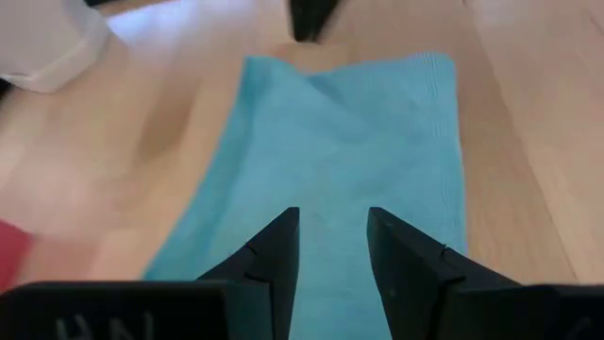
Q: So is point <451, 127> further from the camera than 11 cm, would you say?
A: Yes
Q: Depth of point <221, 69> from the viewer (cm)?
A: Roughly 29.0 cm from the viewpoint.
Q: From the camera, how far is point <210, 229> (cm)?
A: Point <210, 229> sits about 19.4 cm away.
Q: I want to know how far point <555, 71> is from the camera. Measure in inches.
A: Maybe 7.7 in.
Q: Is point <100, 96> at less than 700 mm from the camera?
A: Yes
